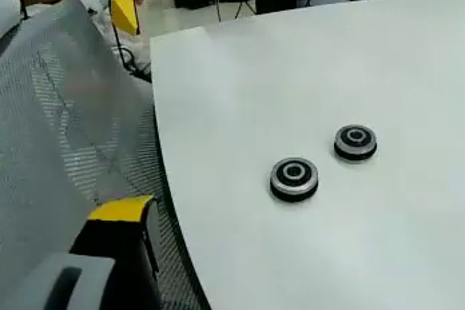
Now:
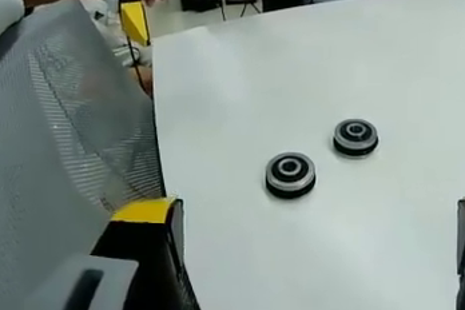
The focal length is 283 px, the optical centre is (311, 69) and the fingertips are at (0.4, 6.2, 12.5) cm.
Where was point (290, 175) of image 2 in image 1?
[294, 180]
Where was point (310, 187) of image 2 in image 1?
[313, 192]
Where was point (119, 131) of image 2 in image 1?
[116, 129]
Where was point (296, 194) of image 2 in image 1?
[299, 197]
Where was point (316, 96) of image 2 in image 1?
[315, 101]
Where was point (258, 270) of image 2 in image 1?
[266, 272]
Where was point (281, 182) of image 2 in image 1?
[285, 186]
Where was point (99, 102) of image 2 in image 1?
[97, 100]
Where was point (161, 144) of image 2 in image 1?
[162, 145]
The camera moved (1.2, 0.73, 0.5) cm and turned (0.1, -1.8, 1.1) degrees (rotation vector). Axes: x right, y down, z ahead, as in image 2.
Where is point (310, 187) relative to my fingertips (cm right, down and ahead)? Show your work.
Match in image 1: (313, 192)
Lens distortion: too large to triangulate
Depth ≈ 22.1 cm
Right of the camera ≈ -0.1 cm
Down from the camera ≈ 9.8 cm
From the fingertips = (right, down, depth) − fingertips = (-0.1, 9.8, 22.1) − (0.4, 6.2, 12.5) = (-0.5, 3.6, 9.6) cm
Between the fingers? no
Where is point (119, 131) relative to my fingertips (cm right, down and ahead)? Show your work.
Match in image 1: (116, 129)
Lens distortion: too large to triangulate
Depth ≈ 25.0 cm
Right of the camera ≈ -20.8 cm
Down from the camera ≈ 6.7 cm
From the fingertips = (right, down, depth) − fingertips = (-20.8, 6.7, 25.0) − (0.4, 6.2, 12.5) = (-21.2, 0.5, 12.5) cm
Between the fingers? no
